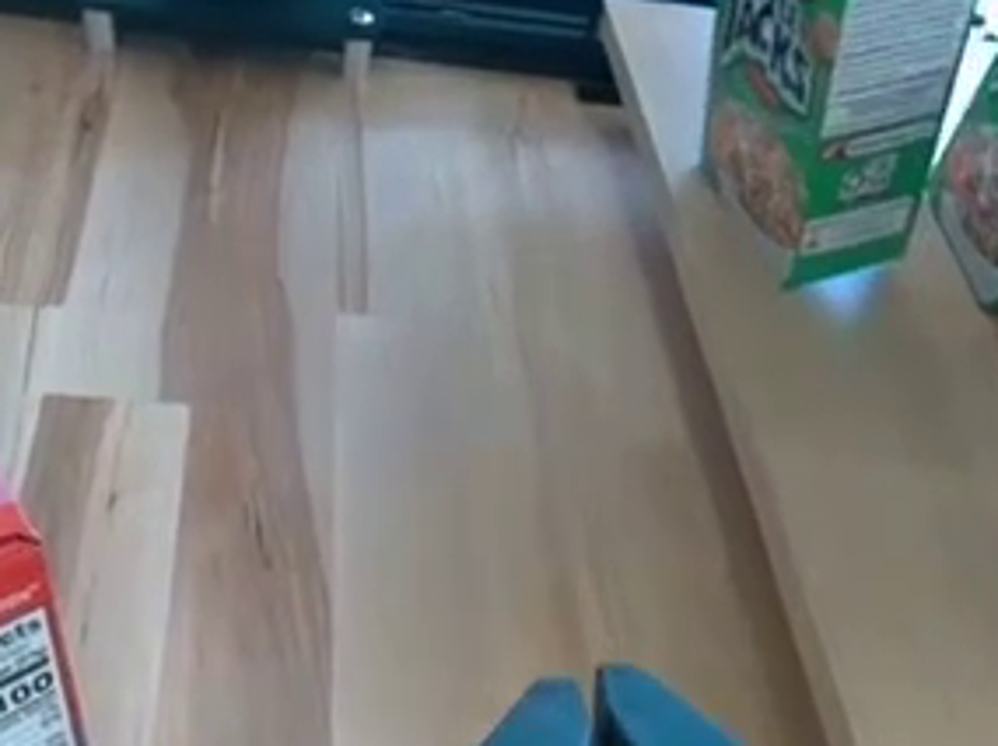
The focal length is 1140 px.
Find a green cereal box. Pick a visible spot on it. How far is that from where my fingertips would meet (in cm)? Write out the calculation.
Where the fingertips would meet: pixel (597, 708), depth ≈ 10.9 cm
Green cereal box: pixel (842, 22), depth ≈ 29.7 cm
Forward = object depth - fingertip depth = 29.7 - 10.9 = 18.8 cm
Right of the fingertips ≈ 8.3 cm
Down from the fingertips ≈ -14.8 cm
Distance = √(forward² + right² + down²) = √(18.8² + 8.3² + (-14.8)²) = 25.3 cm
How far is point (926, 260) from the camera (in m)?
0.390
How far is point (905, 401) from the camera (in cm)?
34.2
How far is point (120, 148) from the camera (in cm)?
42.7
